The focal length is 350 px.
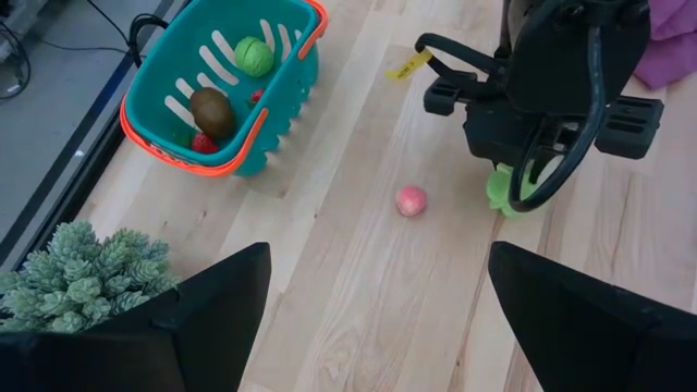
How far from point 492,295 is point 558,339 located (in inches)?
11.90

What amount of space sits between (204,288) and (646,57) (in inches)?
20.82

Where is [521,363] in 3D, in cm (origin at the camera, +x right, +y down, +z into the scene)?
(16.2, 15.6, 33.4)

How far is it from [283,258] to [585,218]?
32.6 cm

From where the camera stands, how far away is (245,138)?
13.40 inches

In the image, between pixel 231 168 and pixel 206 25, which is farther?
pixel 206 25

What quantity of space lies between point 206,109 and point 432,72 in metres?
0.283

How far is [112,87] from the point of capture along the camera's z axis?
1.639 meters

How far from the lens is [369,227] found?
0.395m

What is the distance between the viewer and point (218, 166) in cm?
34.5

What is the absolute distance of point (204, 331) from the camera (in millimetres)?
69

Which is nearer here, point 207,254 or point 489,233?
point 489,233

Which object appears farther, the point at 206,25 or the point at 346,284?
the point at 206,25

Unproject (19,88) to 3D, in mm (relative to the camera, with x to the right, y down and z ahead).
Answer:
(-1581, -527, 1666)

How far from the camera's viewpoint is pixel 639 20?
18.4cm

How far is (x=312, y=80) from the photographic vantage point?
1.436 ft

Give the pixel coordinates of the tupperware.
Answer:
(223,93)

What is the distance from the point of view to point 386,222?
1.292 feet
